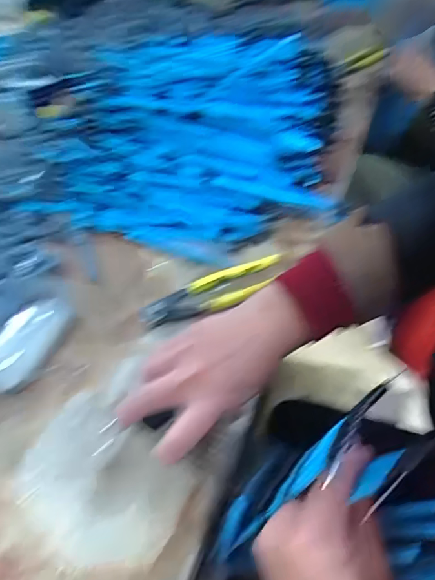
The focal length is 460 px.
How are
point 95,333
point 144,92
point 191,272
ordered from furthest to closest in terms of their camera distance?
point 144,92, point 191,272, point 95,333

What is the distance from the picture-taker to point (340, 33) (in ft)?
3.57

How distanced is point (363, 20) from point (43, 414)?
1155mm

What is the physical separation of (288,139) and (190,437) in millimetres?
388

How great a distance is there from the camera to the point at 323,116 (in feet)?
1.91

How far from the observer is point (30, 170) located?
2.044 feet

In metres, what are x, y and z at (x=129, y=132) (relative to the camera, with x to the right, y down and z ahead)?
(-0.114, -0.204, 0.591)

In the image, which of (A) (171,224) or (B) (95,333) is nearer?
(B) (95,333)

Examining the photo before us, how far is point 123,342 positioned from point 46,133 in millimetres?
436

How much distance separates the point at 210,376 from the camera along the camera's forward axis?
0.32 m

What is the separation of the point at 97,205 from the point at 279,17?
2.641 ft

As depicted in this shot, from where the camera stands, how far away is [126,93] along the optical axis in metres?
0.60

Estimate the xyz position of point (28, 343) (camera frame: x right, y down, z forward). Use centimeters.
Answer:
(-18.4, 5.2, 44.4)

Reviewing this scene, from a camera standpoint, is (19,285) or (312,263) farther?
(19,285)

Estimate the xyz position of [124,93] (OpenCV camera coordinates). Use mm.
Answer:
(-124, -260, 606)

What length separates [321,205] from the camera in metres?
0.57

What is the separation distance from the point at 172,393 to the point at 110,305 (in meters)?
0.19

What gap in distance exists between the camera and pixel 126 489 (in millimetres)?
345

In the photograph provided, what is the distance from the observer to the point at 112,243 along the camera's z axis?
55.6 cm

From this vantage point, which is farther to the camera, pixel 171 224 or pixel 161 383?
pixel 171 224

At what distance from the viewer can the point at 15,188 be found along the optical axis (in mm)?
611

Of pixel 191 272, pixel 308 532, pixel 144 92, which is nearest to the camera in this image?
pixel 308 532

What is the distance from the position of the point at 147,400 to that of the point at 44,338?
0.17 m
